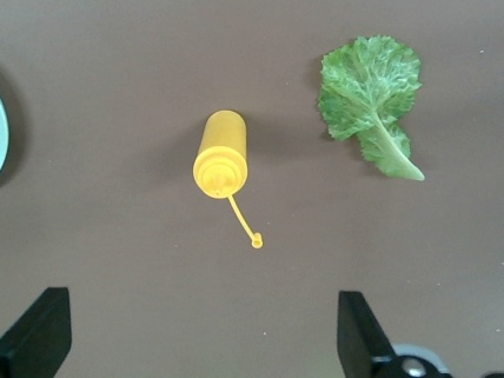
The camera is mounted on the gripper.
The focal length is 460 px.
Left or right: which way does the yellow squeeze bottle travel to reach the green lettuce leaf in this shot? Right
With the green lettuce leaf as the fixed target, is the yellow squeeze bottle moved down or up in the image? Up
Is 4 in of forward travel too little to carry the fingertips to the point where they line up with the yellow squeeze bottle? Yep
